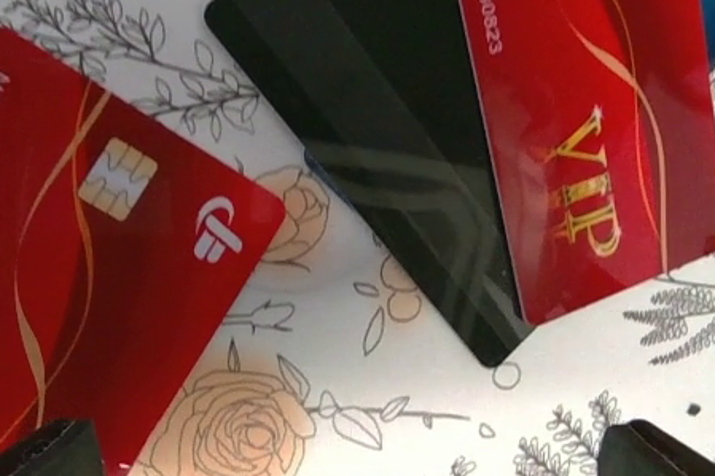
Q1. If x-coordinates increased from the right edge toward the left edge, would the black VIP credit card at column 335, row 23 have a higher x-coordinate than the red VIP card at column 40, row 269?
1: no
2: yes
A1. 1

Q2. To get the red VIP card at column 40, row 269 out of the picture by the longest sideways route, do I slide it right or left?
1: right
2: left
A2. 1

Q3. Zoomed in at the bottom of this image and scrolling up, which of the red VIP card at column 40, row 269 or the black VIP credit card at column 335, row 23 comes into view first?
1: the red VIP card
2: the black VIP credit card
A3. 1

